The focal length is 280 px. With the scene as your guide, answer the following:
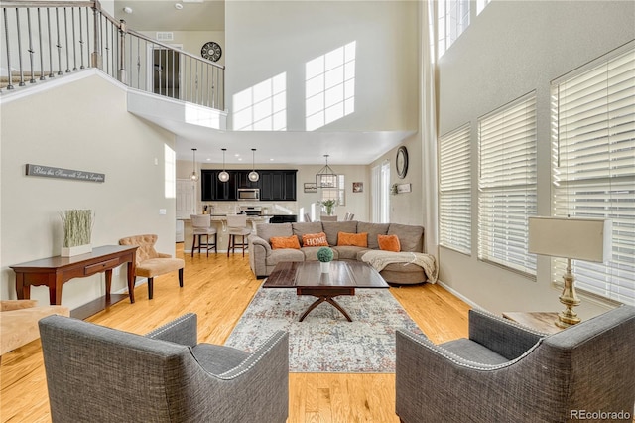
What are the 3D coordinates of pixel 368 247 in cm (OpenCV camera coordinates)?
(103, 73, 565)

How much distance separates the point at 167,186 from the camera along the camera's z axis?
5.33 m

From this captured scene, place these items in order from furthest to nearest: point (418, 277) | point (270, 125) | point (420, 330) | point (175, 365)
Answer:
point (270, 125) > point (418, 277) > point (420, 330) > point (175, 365)

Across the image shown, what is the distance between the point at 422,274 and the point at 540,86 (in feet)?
9.57

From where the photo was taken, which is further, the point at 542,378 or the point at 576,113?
the point at 576,113

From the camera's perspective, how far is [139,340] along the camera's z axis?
2.80ft

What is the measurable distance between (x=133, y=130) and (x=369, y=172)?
7.20 meters

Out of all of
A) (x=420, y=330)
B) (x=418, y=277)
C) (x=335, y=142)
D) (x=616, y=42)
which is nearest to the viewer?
(x=616, y=42)

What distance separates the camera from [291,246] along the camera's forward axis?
5.38 m

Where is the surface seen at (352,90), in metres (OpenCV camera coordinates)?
(0.66, -2.27, 5.28)

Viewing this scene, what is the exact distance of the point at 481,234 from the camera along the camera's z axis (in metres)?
3.38

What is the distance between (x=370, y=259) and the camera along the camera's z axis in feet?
15.3

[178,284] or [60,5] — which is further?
[178,284]

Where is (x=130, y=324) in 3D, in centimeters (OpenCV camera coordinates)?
(-203, 122, 304)

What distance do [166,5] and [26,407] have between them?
7.11 m

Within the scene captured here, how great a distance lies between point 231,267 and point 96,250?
104 inches

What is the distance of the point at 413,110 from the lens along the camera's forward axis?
5.27m

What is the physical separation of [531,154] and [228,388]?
3051mm

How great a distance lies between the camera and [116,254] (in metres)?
3.36

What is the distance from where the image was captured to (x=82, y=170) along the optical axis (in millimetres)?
3441

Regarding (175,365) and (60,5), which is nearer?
(175,365)

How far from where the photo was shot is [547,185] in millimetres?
2416

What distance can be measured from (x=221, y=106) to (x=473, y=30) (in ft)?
16.4
